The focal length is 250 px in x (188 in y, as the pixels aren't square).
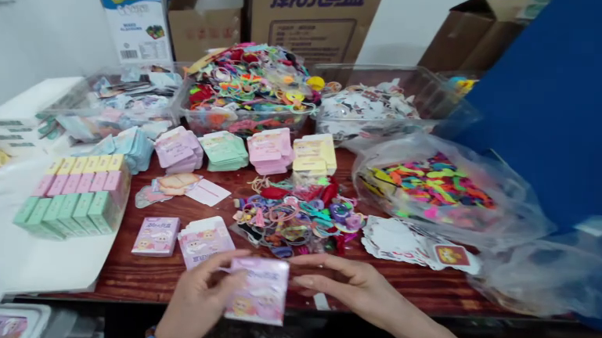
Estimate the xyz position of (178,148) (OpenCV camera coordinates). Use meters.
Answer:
(-0.270, -0.067, 0.515)

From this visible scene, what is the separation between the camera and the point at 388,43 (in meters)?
1.61

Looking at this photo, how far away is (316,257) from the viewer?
0.977 ft

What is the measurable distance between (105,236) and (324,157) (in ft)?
1.58

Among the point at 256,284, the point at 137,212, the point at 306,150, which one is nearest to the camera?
the point at 256,284

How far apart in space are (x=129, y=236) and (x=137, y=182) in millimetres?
187

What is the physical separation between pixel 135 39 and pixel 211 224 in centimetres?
99.3

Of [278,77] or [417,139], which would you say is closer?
[417,139]

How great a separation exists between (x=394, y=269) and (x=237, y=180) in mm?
354

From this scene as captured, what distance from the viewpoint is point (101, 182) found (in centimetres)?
36.2

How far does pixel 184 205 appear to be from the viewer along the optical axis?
0.45 meters

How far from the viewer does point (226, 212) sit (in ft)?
1.51

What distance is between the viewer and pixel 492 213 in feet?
1.66

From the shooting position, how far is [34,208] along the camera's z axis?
283mm

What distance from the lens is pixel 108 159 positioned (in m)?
0.41

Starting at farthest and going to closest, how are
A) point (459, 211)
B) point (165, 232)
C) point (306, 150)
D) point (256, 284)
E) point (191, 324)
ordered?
point (306, 150) > point (459, 211) > point (165, 232) > point (256, 284) > point (191, 324)

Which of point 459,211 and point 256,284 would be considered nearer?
point 256,284

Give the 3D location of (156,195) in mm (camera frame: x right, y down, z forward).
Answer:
(-302, 70, 460)

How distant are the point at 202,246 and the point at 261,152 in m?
0.28

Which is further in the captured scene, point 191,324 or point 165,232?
point 165,232

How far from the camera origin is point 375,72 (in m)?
1.04

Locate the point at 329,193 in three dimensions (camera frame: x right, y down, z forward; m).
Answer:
(0.050, 0.061, 0.495)

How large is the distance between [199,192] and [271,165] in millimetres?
174
